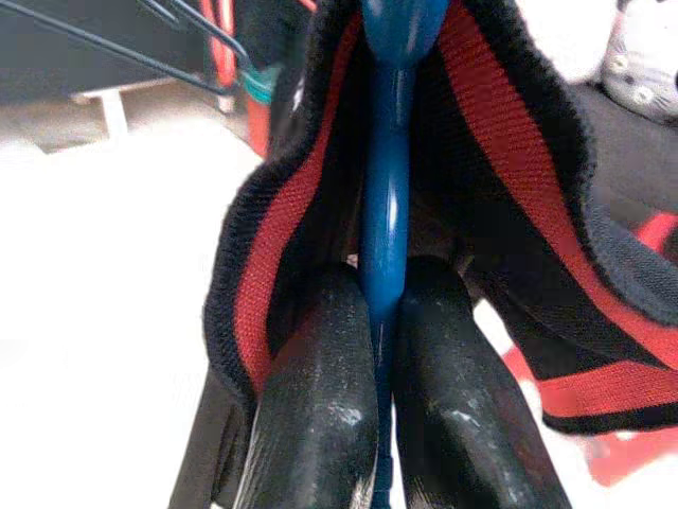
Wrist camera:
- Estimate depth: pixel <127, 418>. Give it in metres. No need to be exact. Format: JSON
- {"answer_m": 0.80}
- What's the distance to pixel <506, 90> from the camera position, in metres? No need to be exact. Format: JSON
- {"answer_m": 0.06}
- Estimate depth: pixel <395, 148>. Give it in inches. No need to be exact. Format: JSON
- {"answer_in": 3}
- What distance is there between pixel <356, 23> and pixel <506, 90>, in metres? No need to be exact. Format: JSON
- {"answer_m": 0.03}
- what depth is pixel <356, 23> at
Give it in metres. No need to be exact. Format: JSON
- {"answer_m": 0.07}
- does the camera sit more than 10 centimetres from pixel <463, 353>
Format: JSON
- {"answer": false}
